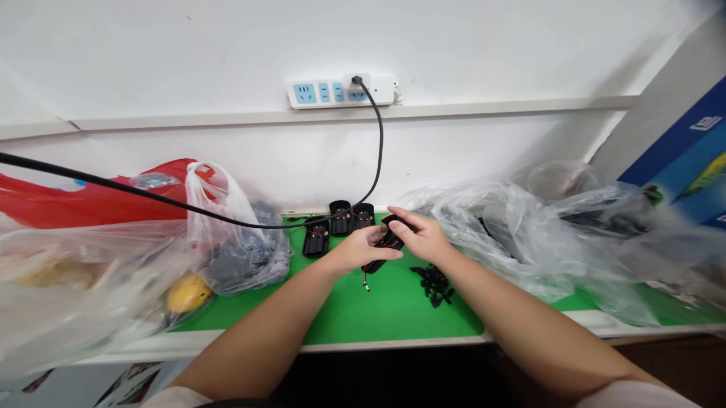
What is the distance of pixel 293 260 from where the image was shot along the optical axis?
0.394 metres

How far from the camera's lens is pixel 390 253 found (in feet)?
0.902

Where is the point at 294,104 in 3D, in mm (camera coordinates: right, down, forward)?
(-127, -234, 315)

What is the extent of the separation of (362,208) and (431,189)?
199mm

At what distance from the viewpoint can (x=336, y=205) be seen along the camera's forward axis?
1.697 ft

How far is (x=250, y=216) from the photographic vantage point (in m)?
0.298

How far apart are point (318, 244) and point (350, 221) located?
0.121 metres

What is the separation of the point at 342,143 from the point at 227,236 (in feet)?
1.065

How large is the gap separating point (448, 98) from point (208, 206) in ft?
1.639

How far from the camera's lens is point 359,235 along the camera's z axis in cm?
30.2

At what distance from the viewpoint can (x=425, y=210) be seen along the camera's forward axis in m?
0.476

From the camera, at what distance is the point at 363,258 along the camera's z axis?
0.254 metres

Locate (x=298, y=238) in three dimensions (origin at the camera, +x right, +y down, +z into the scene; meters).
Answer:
(-0.176, 0.117, 0.454)

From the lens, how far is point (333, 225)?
1.535 ft

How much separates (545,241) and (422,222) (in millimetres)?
238

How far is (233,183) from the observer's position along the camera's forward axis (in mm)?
283

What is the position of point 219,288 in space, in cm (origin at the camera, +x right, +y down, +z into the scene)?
(-24.1, 18.2, 29.2)

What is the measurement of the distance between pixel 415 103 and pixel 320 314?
526 mm
